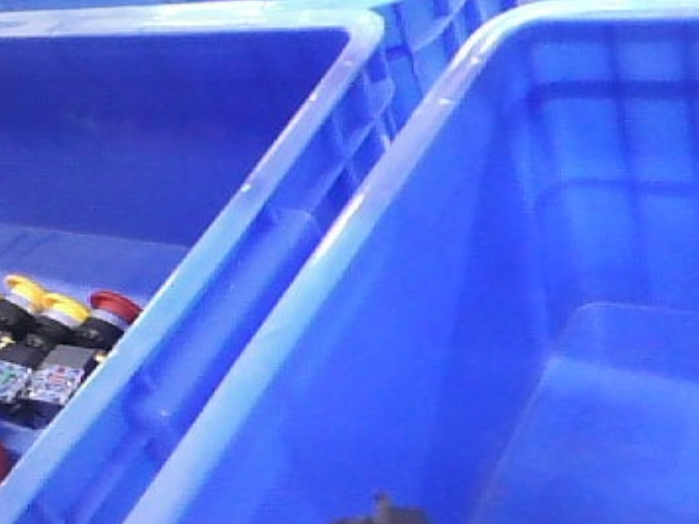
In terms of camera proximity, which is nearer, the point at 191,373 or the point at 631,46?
the point at 191,373

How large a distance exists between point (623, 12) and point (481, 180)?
7.5 centimetres

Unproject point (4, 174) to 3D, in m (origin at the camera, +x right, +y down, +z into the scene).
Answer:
(-0.227, -0.057, 0.651)

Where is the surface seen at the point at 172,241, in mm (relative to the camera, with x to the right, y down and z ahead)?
(-110, -13, 605)

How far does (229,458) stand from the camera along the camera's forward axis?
254 millimetres

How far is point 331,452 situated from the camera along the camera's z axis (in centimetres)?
29.5

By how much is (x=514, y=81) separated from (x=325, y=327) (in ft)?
0.456

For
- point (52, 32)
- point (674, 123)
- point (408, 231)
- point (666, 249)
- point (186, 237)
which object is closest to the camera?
point (408, 231)

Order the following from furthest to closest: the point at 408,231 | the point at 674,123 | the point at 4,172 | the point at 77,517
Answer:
the point at 4,172 > the point at 674,123 > the point at 408,231 > the point at 77,517

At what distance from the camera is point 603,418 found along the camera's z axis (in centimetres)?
40.1

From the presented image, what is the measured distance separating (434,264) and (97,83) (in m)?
0.258

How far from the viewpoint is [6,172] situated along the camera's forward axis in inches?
25.58

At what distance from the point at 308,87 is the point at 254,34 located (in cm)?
3.2

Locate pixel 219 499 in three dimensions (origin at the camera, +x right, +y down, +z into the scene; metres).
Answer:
(-0.034, 0.063, 0.252)

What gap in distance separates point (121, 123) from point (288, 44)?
0.149 metres

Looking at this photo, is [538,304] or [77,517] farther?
[538,304]

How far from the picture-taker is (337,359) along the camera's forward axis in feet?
0.963

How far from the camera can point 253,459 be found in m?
0.262

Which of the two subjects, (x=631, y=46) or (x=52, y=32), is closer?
(x=631, y=46)

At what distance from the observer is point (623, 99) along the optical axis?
1.191ft

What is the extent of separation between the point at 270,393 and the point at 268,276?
0.241ft

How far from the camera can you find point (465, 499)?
0.379 meters

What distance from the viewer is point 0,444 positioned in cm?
51.2
